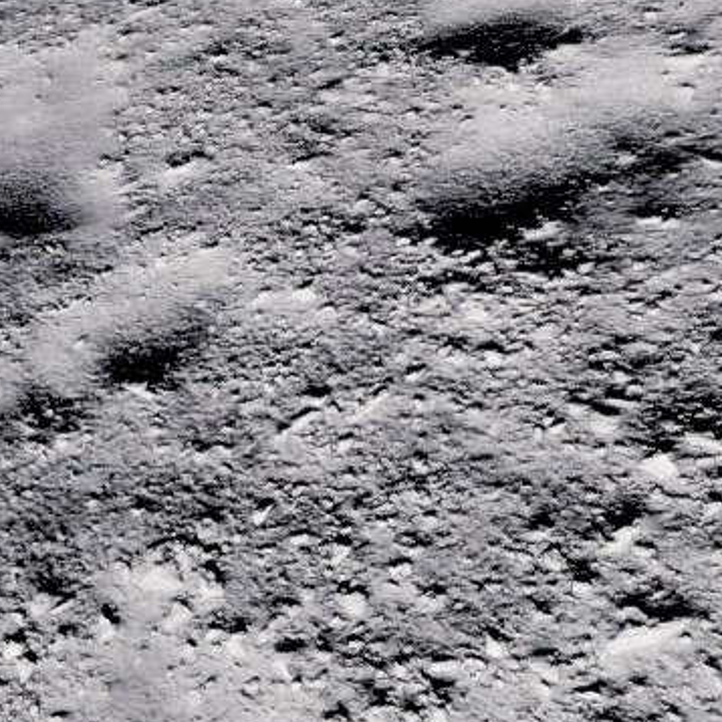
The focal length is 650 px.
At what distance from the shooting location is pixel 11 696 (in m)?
1.65

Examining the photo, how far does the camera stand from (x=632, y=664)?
4.65 feet

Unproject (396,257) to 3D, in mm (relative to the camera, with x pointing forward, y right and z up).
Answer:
(2367, 117, 356)

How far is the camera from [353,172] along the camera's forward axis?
269 cm

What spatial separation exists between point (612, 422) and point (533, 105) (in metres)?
1.45

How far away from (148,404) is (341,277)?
819 mm

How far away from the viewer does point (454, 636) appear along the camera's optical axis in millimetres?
1528

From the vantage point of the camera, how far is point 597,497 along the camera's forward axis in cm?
168

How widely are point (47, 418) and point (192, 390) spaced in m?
0.56

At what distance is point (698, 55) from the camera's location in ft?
8.64

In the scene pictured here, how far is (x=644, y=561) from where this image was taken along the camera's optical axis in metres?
1.55

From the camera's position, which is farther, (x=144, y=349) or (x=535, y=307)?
(x=144, y=349)

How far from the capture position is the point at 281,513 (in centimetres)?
184

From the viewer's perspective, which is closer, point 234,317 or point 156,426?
point 156,426

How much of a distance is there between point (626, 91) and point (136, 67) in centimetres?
247

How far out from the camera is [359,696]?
1481 mm

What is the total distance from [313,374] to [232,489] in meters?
0.47

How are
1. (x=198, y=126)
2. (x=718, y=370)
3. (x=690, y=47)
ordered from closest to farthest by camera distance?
(x=718, y=370)
(x=690, y=47)
(x=198, y=126)

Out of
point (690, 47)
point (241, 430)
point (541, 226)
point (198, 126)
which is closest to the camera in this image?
point (241, 430)

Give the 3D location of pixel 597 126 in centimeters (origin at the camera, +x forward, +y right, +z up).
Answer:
(254, 86, 84)

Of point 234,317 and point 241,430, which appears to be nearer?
point 241,430

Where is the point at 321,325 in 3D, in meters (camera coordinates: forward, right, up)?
(2.25, -0.14, 0.11)

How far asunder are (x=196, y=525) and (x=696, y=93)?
2.31 metres
